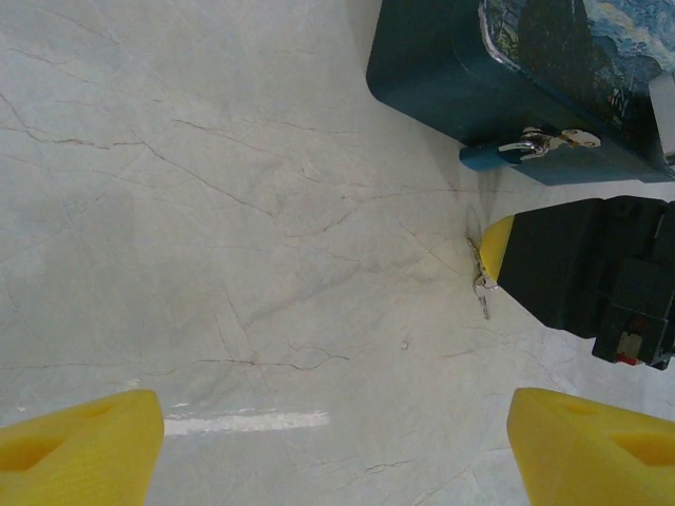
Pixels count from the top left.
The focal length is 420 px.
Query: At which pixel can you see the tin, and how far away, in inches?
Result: [443, 74], 6.6 inches
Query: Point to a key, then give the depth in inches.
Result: [482, 293], 10.3 inches
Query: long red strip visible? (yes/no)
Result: No
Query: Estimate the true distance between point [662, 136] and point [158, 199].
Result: 8.5 inches
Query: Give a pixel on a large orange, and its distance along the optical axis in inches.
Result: I can't answer that: there isn't a large orange in the photo.
